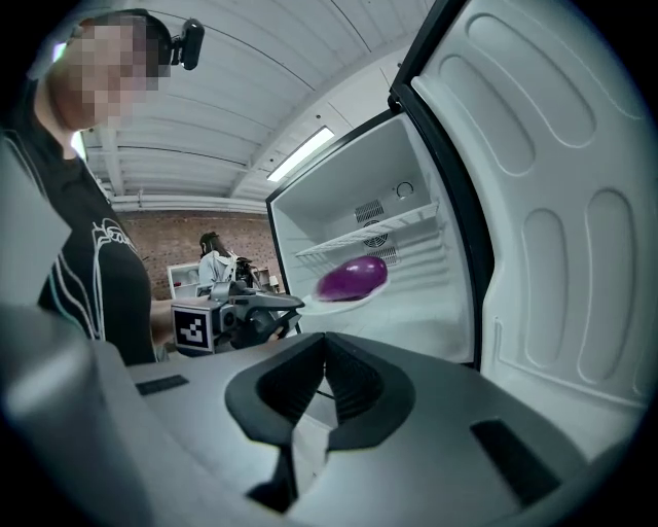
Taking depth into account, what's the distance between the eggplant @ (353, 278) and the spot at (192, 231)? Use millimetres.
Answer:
~3005 mm
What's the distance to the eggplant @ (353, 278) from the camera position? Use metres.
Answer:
Roughly 0.186 m from the viewpoint.
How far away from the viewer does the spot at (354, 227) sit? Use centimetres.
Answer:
I'd estimate 48.8 cm.
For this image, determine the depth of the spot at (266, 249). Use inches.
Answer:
About 124.8 in from the camera.
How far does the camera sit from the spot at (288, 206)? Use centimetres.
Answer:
The spot at (288, 206) sits about 42.2 cm away.
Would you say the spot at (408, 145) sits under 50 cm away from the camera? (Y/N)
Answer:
Y
